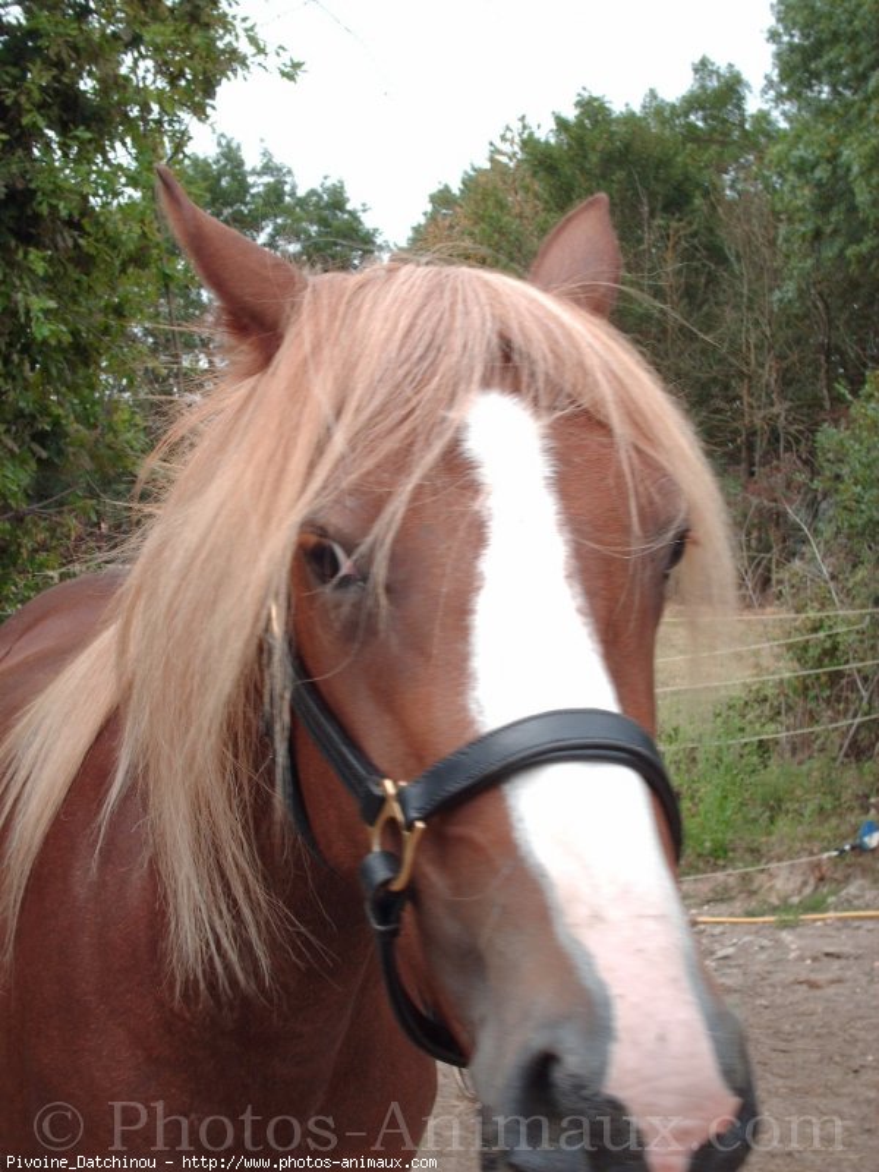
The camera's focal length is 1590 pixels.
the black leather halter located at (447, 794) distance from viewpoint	0.91 m
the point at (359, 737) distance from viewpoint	0.99 m
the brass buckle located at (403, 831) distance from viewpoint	0.95 m
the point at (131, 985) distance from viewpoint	1.16 m
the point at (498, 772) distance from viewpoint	0.90 m
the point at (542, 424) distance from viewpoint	1.01 m
